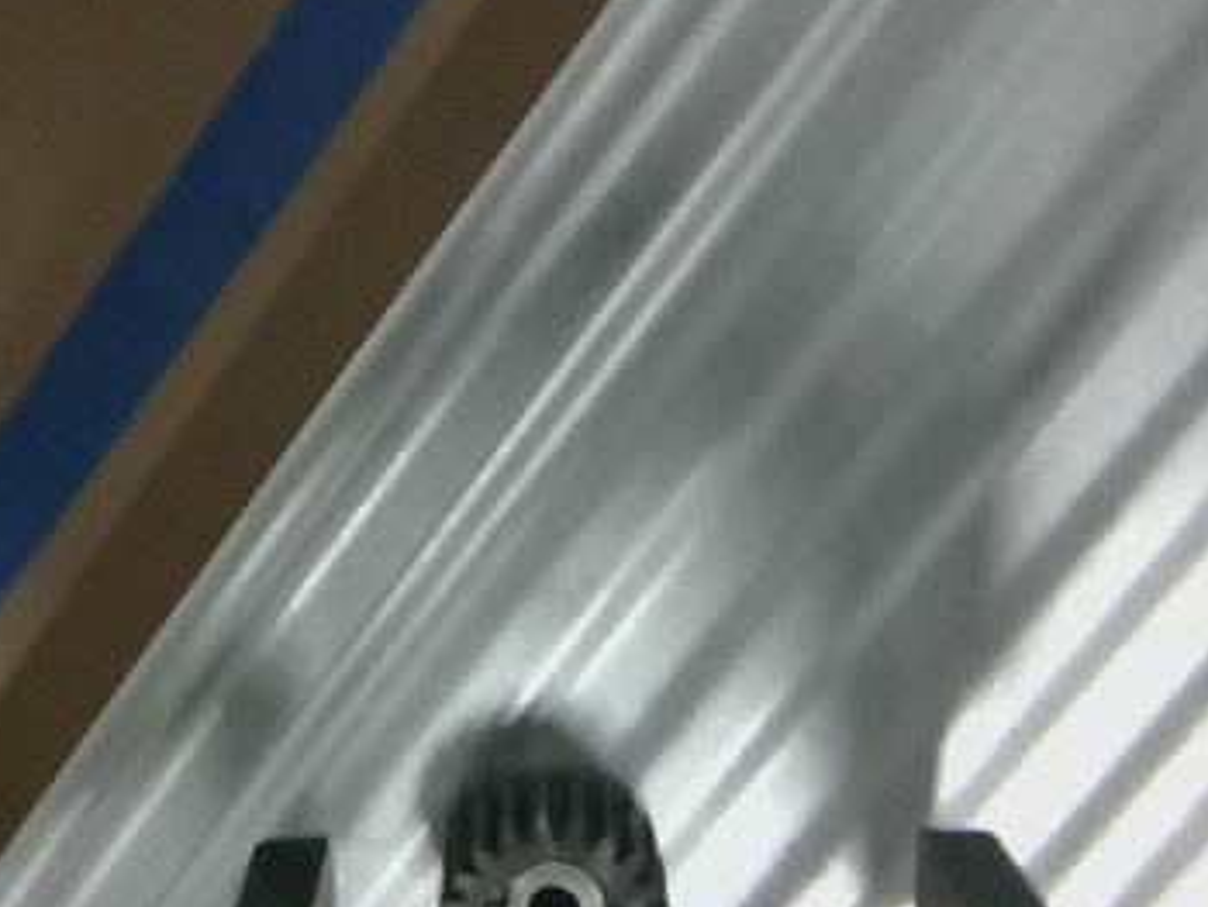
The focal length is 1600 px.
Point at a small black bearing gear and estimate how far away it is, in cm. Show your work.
Pixel: (553, 877)
Endpoints: (443, 896), (664, 896)
Size in pixels = 664 − 443 = 221 px
Physical size ≈ 2.0 cm
Distance from the camera = focal length × physical size / size in pixels = 1600 × 2.0 / 221 = 14.5 cm
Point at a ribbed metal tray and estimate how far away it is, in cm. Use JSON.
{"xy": [999, 374], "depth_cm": 14.6}
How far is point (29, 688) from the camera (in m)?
0.15
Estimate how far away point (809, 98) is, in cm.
14.1
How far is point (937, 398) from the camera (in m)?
0.15
